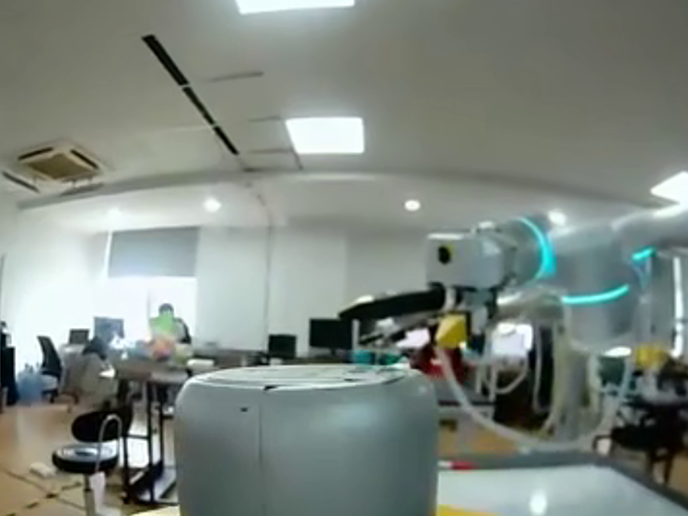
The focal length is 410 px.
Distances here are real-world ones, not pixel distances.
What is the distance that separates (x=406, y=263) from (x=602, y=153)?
8.424 ft

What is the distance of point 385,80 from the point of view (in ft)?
8.520

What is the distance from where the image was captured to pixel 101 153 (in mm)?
3324

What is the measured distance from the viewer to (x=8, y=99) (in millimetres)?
2115

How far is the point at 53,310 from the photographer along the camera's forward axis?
4221mm

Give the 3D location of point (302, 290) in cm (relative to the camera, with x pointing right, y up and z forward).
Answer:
(-47.7, -37.6, 469.1)

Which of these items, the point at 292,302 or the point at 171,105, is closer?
the point at 171,105

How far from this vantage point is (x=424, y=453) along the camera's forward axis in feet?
0.226

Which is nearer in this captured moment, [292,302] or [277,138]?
[277,138]

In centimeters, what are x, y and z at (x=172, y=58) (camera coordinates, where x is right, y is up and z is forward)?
(-103.3, 131.2, 222.3)

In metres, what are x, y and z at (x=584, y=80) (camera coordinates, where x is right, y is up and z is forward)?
(1.584, 1.256, 2.207)

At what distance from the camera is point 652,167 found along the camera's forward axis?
3.044m

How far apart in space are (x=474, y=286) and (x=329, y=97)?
2680mm

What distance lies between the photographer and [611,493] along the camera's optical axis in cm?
42.2

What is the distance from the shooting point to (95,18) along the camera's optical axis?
1683mm

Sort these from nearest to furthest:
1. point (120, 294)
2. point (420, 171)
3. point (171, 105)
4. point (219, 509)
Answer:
point (219, 509) < point (171, 105) < point (420, 171) < point (120, 294)

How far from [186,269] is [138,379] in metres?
3.105

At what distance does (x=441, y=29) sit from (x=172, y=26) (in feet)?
4.862

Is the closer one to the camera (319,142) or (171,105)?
(171,105)

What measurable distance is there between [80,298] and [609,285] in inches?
226.95

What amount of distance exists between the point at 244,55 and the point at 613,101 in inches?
98.30

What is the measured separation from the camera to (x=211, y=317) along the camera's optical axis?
458.2 centimetres

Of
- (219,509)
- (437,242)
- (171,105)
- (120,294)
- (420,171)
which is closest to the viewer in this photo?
(219,509)
